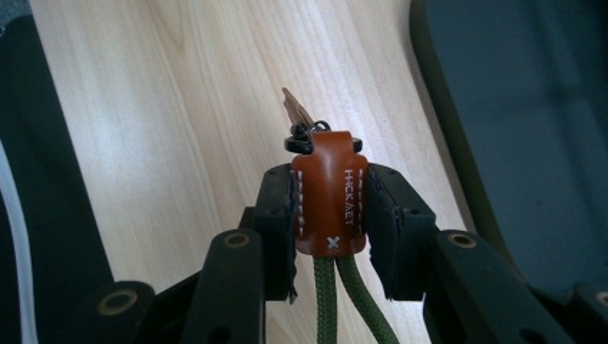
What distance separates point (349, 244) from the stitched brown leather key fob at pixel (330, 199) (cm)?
1.4cm.
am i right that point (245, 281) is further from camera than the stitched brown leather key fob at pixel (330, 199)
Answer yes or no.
No.
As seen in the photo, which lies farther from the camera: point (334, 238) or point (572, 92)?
Point (572, 92).
